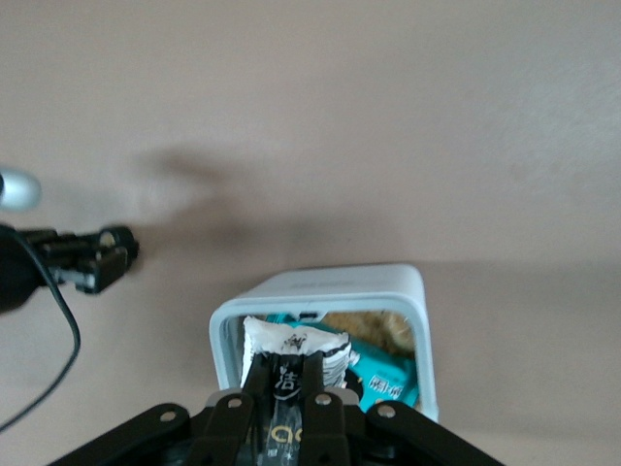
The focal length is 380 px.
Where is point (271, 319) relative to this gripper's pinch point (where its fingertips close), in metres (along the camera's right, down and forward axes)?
(-0.019, 0.001, 0.104)

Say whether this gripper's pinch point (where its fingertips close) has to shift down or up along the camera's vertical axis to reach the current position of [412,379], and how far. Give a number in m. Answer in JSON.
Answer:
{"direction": "down", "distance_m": 0.040}

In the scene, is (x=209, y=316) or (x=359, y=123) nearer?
(x=359, y=123)

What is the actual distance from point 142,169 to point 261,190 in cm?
14.2

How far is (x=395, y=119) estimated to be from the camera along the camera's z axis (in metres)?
0.326

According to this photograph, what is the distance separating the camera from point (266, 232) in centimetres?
37.4

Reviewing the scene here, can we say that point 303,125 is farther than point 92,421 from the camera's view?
No

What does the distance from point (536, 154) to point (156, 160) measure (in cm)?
36.0

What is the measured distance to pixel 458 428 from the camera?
1.141 feet

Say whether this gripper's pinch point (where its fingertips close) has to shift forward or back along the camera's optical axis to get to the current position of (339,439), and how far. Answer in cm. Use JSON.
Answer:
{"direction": "back", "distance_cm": 7.2}

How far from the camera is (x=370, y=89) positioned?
328 mm

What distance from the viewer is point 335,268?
1.148 feet

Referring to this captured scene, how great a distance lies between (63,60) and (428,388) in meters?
0.489

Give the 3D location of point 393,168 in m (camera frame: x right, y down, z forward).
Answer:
(0.071, -0.058, 0.332)

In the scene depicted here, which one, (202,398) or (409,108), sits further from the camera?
(202,398)

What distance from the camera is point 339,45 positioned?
32.9 cm

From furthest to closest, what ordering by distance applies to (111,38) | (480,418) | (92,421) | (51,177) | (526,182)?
(92,421) > (51,177) > (111,38) > (480,418) > (526,182)

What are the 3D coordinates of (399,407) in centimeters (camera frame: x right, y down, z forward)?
(2.5, 5.1, 10.9)

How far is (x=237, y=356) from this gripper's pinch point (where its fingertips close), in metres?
0.120

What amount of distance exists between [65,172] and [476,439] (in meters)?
0.521

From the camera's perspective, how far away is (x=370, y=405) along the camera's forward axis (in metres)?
0.263

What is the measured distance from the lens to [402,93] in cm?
32.1

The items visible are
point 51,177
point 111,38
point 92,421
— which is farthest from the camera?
point 92,421

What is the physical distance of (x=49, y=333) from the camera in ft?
1.540

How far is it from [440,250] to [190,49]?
308 millimetres

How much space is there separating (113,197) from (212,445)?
399mm

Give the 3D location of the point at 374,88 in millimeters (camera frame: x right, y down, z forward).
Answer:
(53, -127, 327)
